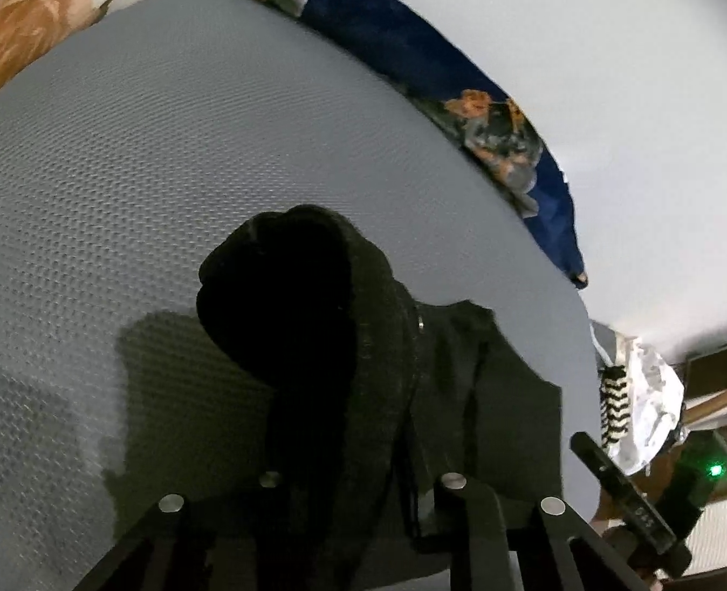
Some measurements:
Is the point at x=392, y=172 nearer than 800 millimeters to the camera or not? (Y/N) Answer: Y
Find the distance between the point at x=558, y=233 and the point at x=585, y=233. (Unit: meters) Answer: 0.19 meters
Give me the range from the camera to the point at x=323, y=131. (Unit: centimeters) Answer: 28 centimeters
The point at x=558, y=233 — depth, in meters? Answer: 0.60 meters
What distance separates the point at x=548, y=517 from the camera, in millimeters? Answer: 59 millimeters
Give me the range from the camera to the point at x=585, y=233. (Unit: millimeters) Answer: 704 millimeters
